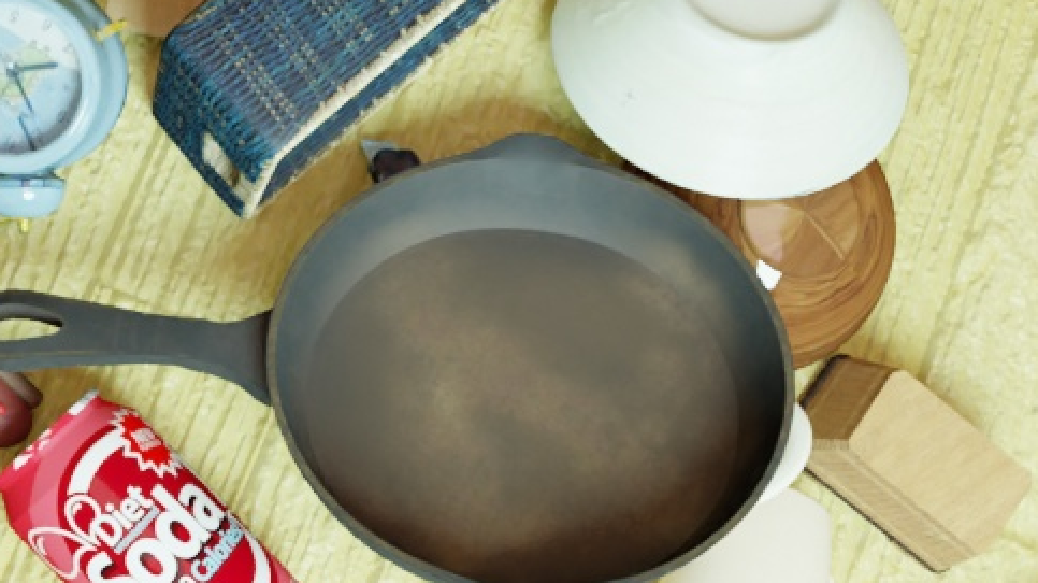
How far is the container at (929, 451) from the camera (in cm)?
96.7
